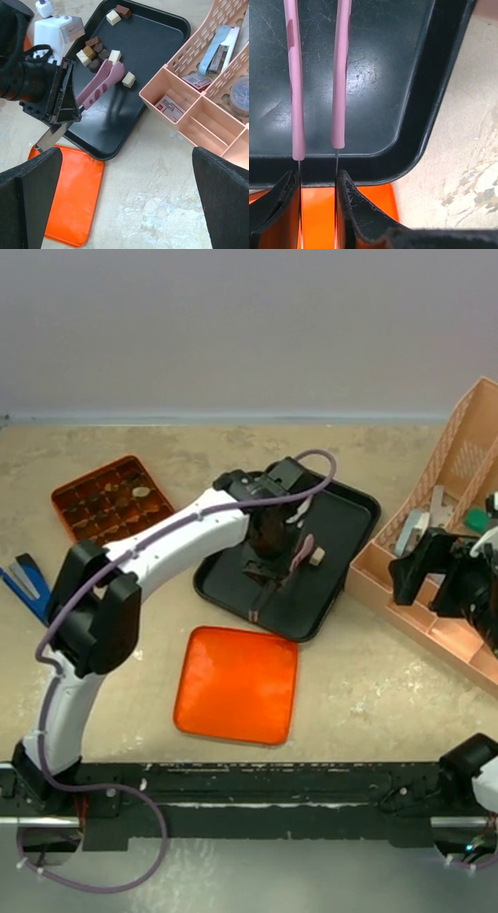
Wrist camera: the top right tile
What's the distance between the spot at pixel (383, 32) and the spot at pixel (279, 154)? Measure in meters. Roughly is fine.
0.13 meters
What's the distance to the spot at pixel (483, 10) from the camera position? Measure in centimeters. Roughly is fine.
17 centimeters
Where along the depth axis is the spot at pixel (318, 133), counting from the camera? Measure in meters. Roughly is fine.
0.21 meters
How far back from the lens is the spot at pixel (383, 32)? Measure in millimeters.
186 millimeters
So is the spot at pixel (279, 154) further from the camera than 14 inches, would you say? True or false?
false
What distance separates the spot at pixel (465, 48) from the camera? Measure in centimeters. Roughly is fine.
21 centimeters
